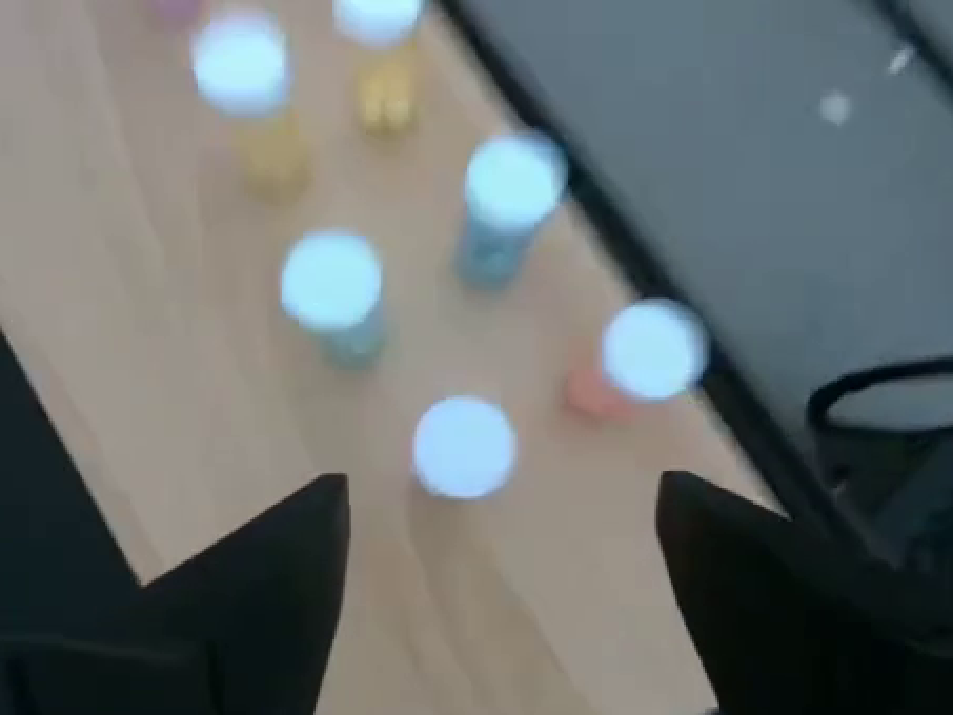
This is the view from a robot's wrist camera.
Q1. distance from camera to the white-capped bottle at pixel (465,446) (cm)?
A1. about 17.6 cm

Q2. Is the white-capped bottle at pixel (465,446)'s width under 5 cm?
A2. yep

